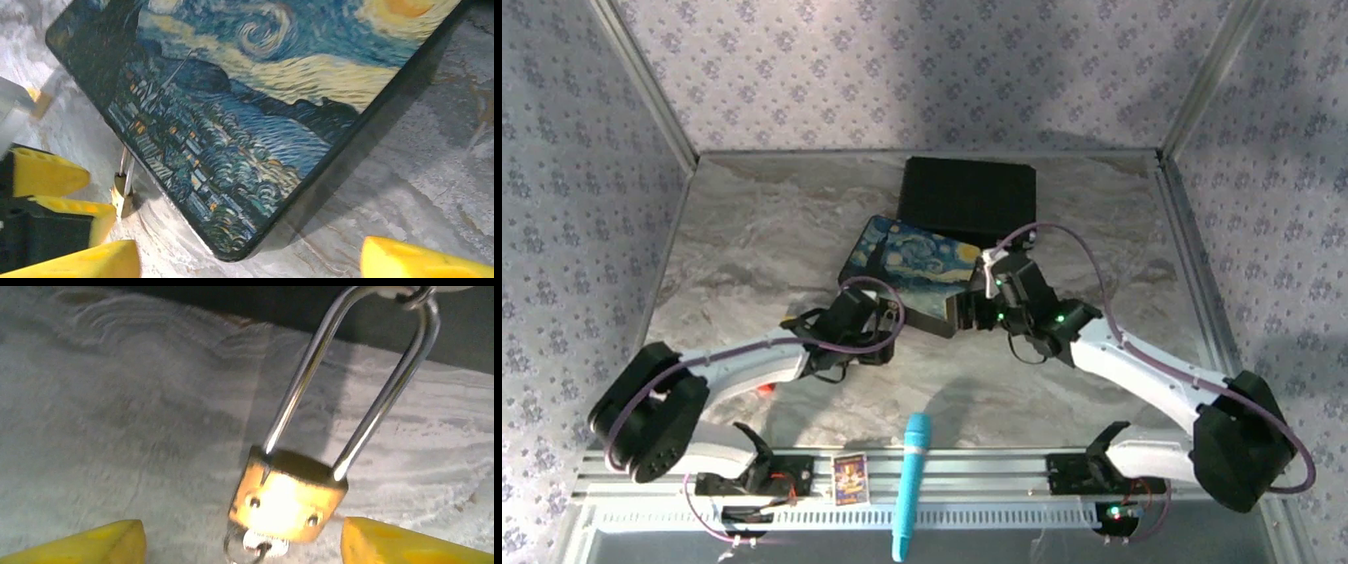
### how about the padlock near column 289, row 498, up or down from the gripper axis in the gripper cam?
up

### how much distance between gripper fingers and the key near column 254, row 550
2.4 centimeters

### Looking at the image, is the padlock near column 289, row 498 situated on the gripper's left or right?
right

